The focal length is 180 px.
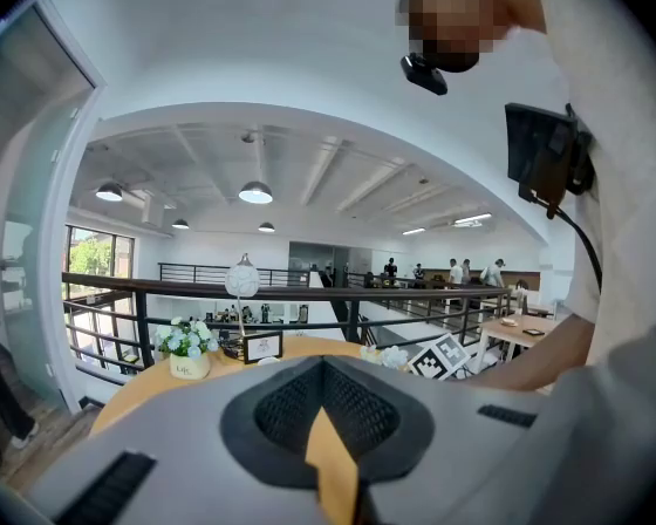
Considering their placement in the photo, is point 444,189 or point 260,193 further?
point 444,189

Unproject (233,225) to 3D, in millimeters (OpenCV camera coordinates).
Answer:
(-3073, -1237, 5283)

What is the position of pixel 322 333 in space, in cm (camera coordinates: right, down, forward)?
(-10.2, 147.5, 349.2)

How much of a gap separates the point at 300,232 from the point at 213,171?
3163mm

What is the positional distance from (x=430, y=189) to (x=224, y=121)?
428.0 centimetres

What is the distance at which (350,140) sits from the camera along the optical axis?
3.835ft

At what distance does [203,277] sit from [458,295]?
21.233 ft

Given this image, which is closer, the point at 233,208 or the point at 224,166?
the point at 224,166

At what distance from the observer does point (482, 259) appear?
416.0cm

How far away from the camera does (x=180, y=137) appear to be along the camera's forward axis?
2140mm

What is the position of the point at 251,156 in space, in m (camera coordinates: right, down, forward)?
(-1.621, -2.306, 3.294)

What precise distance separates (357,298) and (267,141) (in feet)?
10.935

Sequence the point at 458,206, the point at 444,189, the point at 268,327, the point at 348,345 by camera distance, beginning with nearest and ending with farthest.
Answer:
1. the point at 348,345
2. the point at 268,327
3. the point at 444,189
4. the point at 458,206

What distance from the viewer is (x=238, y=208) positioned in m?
5.322

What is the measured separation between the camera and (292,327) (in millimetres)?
994

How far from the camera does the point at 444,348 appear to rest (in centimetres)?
26.7

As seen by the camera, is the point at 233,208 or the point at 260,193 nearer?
the point at 260,193

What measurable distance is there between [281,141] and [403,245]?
18.131ft

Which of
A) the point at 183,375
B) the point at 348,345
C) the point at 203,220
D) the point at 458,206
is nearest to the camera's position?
the point at 183,375

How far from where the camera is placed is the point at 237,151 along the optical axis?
3070mm

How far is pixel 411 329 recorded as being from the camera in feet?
10.536

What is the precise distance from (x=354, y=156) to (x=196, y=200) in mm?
5176

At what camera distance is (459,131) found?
140.6 centimetres
